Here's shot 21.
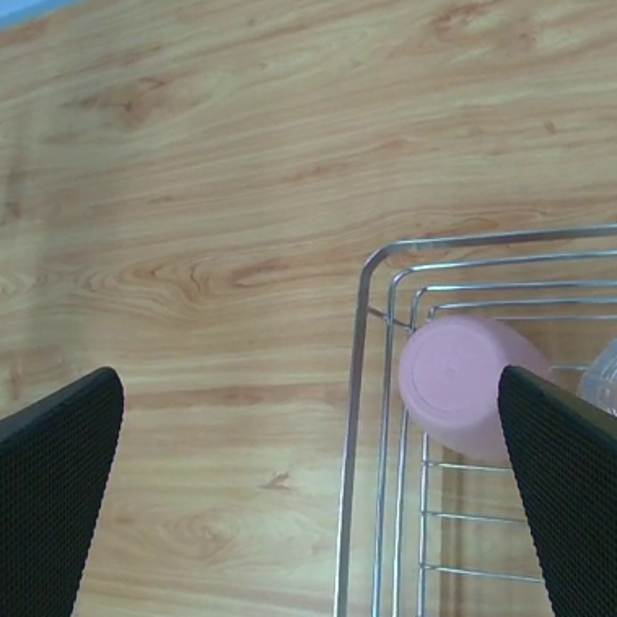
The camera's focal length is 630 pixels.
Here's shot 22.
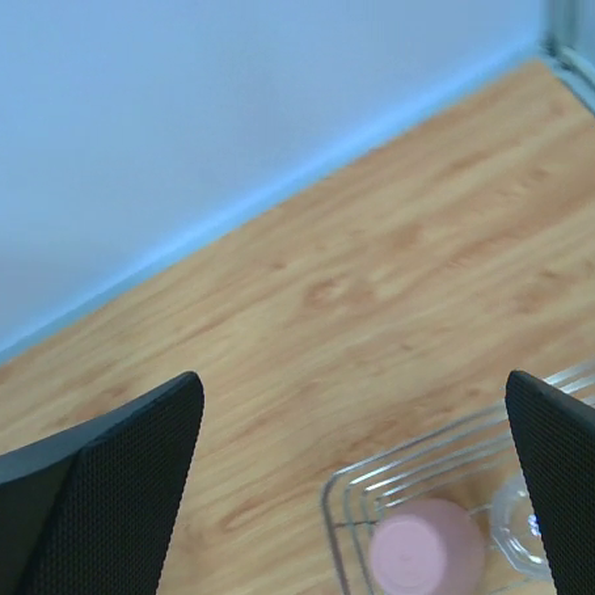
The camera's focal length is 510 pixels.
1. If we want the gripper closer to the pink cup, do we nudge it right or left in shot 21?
Right.
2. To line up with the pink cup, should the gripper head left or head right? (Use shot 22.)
Right.
